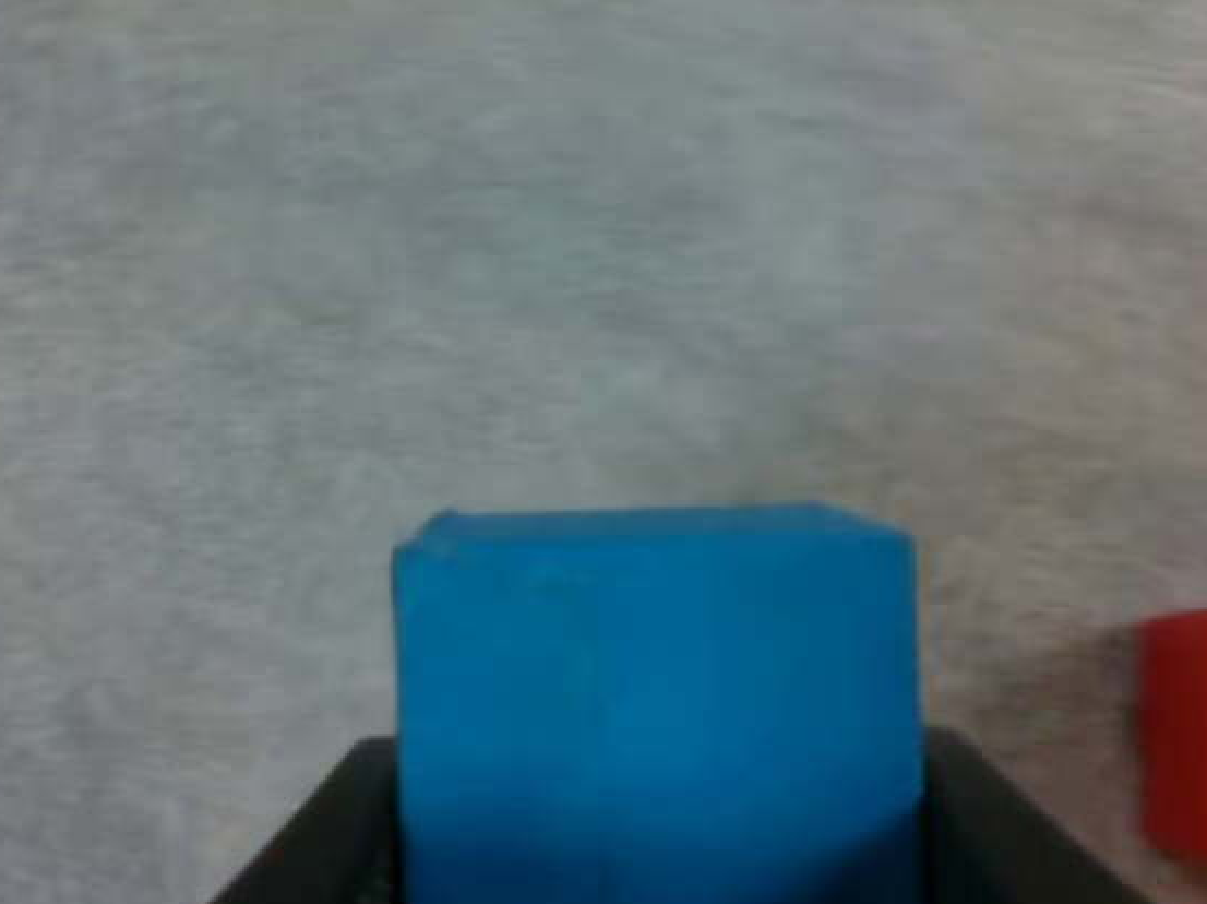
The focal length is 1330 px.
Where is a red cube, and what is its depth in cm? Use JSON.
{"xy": [1201, 736], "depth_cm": 22.0}
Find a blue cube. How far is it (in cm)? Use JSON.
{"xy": [655, 717], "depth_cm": 10.9}
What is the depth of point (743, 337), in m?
0.263
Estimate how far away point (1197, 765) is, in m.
0.221
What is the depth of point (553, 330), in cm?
26.6
